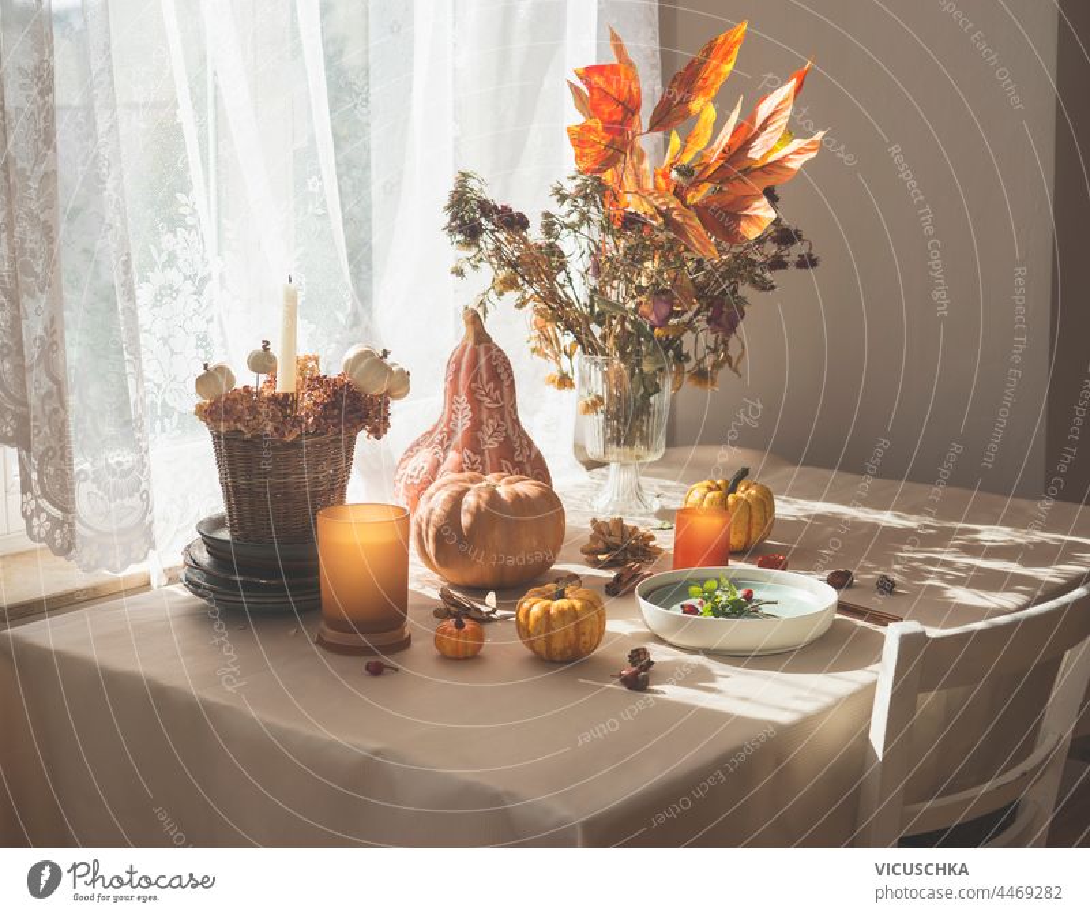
[request] So how far away from us is the large pale orange pumpkin @ [472, 422] in this picture? (in feet) No need to be exact.
[reply] 8
[request] How far off is the glass vase @ [623, 427] from whoever took this picture? (in feet) No need to be exact.
[reply] 8
[request] Do you think the clear glass vase with flowers @ [646, 247] or the point at [439, 311] is closer to the camera?
[reply] clear glass vase with flowers @ [646, 247]
